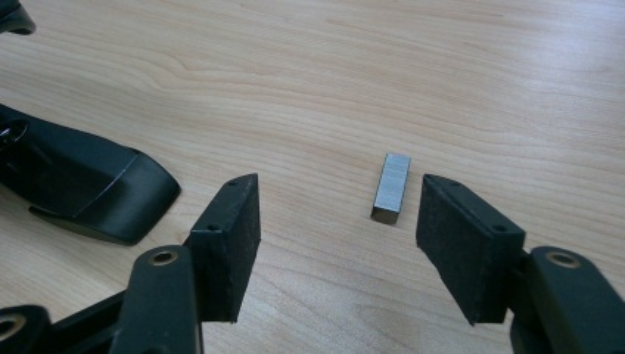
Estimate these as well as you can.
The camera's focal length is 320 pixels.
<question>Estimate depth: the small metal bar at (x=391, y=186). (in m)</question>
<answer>0.158 metres</answer>
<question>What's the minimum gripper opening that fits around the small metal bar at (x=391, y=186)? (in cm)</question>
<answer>1.3 centimetres</answer>
